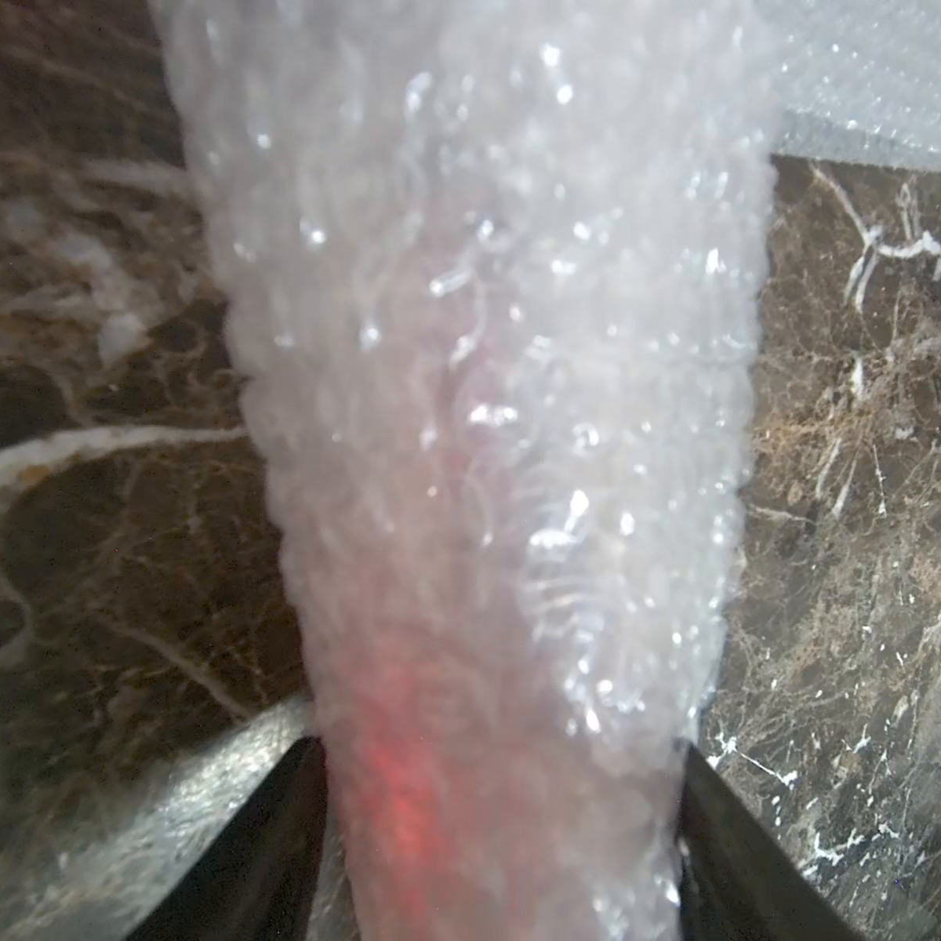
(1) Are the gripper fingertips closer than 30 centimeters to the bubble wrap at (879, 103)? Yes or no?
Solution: yes
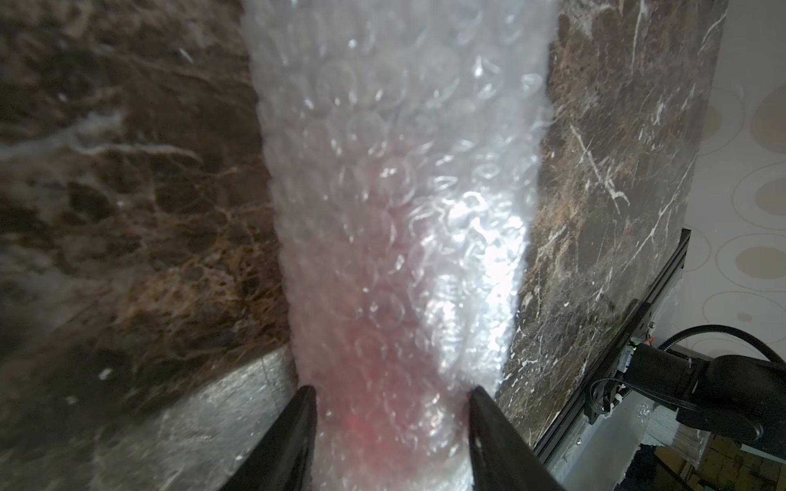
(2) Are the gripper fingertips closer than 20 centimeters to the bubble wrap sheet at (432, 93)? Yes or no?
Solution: yes
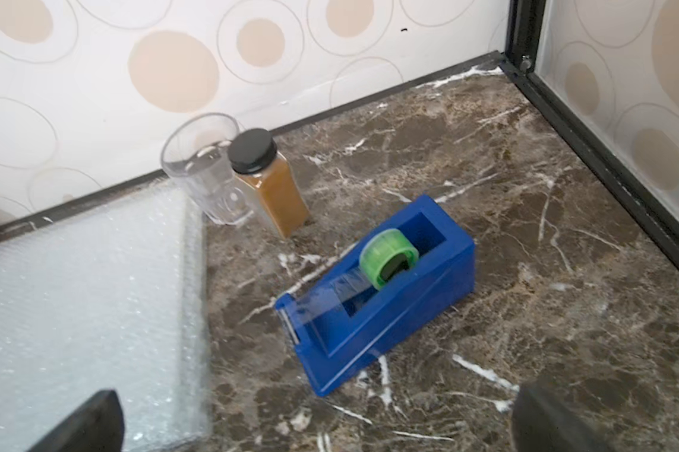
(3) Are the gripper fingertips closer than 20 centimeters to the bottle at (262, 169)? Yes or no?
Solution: no
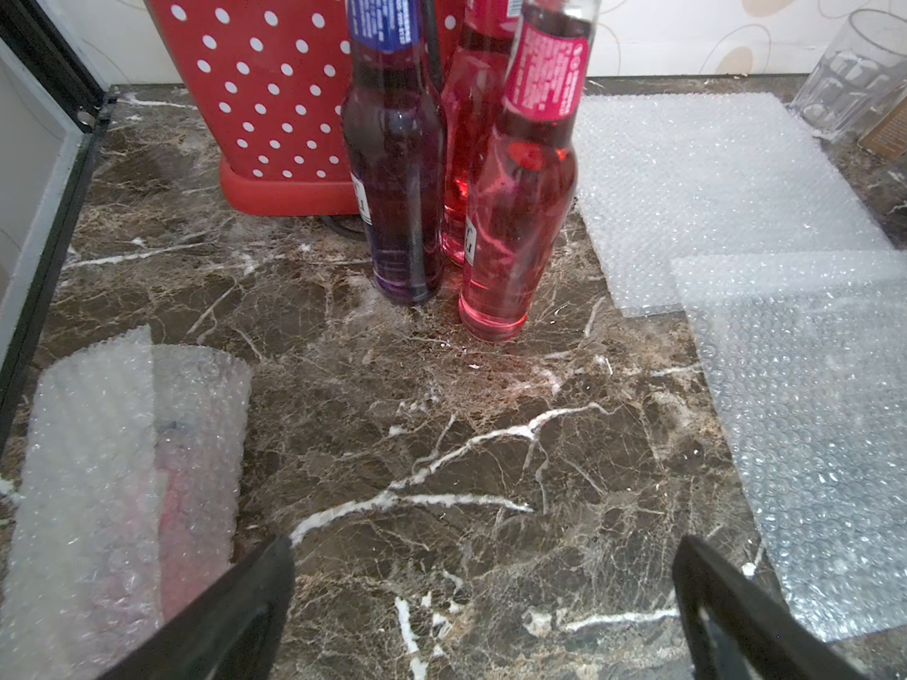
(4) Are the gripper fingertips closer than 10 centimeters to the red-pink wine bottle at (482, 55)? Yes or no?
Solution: no
